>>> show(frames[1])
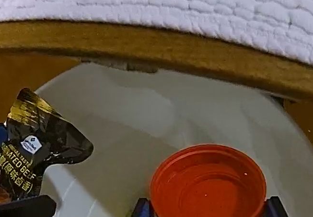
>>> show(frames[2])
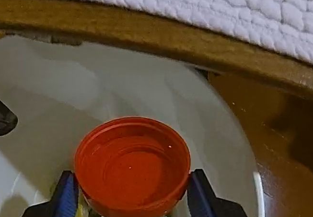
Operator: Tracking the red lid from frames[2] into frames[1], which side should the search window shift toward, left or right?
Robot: Right.
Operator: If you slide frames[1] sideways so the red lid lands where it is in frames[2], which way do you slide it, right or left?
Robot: Left.
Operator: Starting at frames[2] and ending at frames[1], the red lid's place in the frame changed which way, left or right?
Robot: Right.
